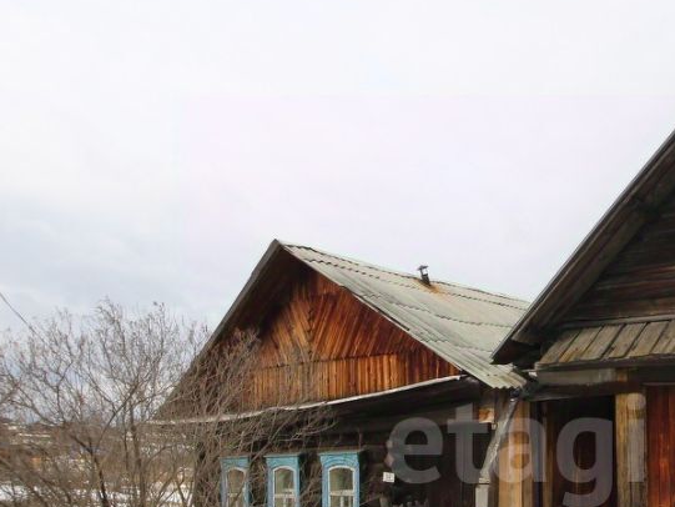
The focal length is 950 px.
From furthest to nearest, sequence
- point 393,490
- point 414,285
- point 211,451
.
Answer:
point 414,285 → point 393,490 → point 211,451

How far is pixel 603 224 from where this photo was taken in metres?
11.1

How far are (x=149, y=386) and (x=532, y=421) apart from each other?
5004 mm

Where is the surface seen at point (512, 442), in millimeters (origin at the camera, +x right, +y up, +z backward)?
(2381, -2599, -12747)

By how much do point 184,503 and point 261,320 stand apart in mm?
7073

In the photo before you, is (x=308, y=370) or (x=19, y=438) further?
(x=308, y=370)

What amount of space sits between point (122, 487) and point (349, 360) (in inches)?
242

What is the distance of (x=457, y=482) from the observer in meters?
14.0

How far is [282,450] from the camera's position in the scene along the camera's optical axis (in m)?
16.3

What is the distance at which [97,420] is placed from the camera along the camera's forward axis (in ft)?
34.7

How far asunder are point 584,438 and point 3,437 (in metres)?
7.76

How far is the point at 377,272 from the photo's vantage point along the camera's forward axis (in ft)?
59.3

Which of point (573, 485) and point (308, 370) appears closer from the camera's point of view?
point (573, 485)

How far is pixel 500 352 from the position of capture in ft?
39.4

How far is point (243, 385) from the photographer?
1415cm

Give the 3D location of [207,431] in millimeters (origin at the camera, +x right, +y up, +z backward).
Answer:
(-1518, -2143, -11794)

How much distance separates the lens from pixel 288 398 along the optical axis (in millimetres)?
16210

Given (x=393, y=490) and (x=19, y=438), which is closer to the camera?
(x=19, y=438)

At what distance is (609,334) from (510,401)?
2109mm

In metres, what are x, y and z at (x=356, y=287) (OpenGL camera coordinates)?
(0.32, -0.55, -15.33)

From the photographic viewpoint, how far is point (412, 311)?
51.2 feet

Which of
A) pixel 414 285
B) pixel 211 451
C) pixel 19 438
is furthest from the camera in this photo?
pixel 414 285

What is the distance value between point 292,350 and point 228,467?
10.7ft
